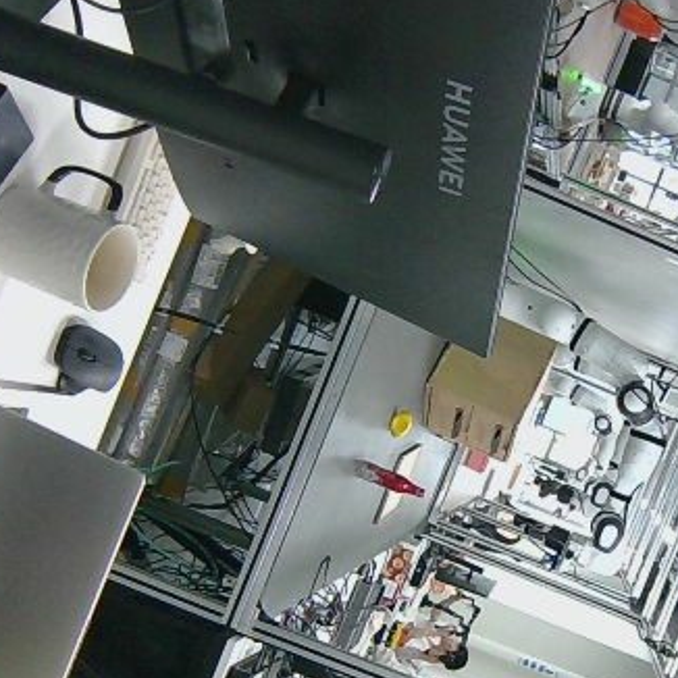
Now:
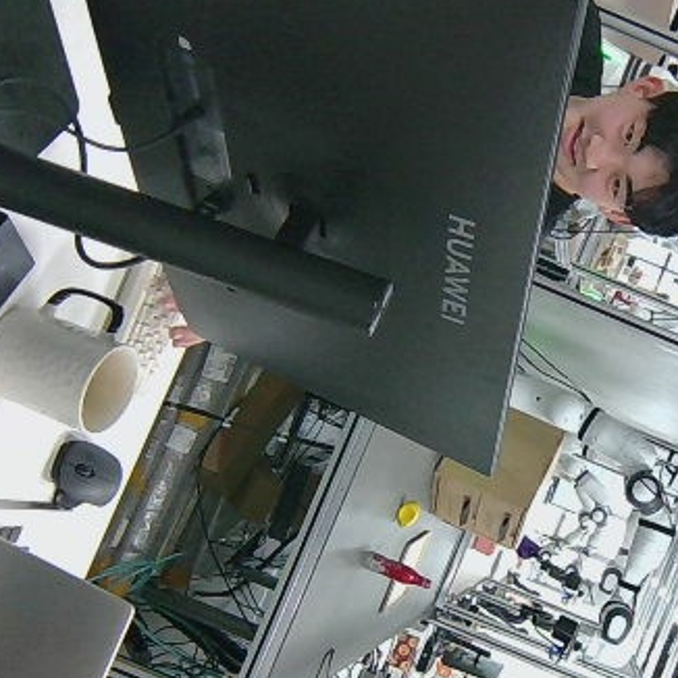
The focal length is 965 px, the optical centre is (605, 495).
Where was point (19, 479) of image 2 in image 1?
[23, 362]
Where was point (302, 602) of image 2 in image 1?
[299, 506]
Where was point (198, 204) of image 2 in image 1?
[197, 74]
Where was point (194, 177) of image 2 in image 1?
[192, 47]
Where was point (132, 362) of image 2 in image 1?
[132, 242]
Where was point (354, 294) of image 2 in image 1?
[354, 160]
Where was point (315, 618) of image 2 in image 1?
[311, 525]
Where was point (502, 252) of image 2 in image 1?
[499, 118]
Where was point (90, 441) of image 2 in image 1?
[92, 326]
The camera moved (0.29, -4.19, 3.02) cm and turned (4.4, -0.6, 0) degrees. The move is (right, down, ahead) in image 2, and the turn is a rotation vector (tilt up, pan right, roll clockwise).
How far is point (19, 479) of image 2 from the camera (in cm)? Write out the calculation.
Same point in image 1: (23, 362)
Lens distortion: small
Corrected for the turn = (23, 362) rotated by (-4.4, 0.6, 0) degrees = (41, 437)
Disparity in y = 437 - 479 = -42 px
Pixels from centre = 437 - 495 = -58 px
Depth = (focal length * move down - pixels from centre * move ahead) / disparity = (965 * (-4.19) - (-58) * 3.02) / (-42) = (-4043.35 - (-175.16)) / (-42) = -3868.19 / (-42) = 92.1 cm
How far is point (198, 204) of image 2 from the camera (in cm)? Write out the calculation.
Same point in image 1: (197, 74)
Lens distortion: small
Corrected for the turn = (197, 74) rotated by (-4.4, 0.6, 0) degrees = (221, 161)
Disparity in y = 161 - 204 = -43 px
Pixels from centre = 161 - 495 = -334 px
Depth = (focal length * move down - pixels from centre * move ahead) / disparity = (965 * (-4.19) - (-334) * 3.02) / (-43) = (-4043.35 - (-1008.68)) / (-43) = -3034.67 / (-43) = 70.6 cm
